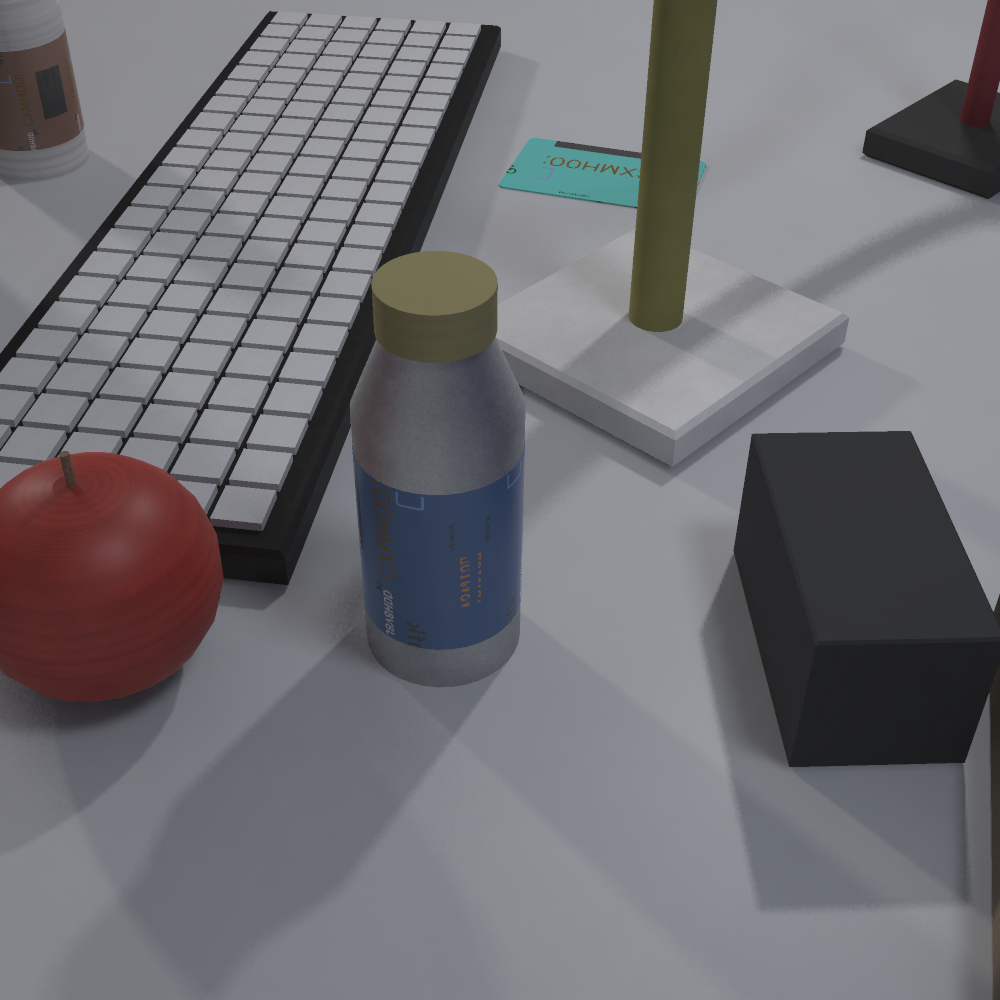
Input: distance from camera to the card at <578, 172>?
Output: Close to 62.7 cm.
Input: How long would a straight line from the bottle at <439, 474> to the keyboard at <251, 274> be?
Output: Somewhere around 22.0 cm.
Input: Is the camera more than 20 cm away from the bottle at <439, 474>?
Output: yes
Input: Is it the case that the keyboard at <251, 274> lies farther from the camera than pixel <64, 674>?
Output: yes
Input: What's the distance from my viewpoint to pixel <55, 272>?
Output: It's 55.5 cm away.
Input: In terms of distance from the camera, does pixel <99, 605> exceed pixel <283, 511>?
Output: no
